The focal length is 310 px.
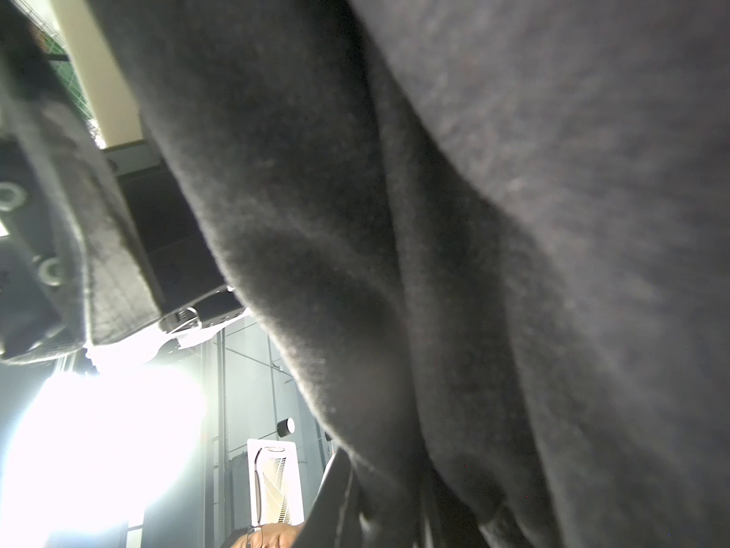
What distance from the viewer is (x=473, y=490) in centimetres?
7.2

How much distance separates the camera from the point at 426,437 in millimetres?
76

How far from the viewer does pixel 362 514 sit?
79mm

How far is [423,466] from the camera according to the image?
0.080 m

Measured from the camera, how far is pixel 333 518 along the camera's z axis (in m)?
0.068
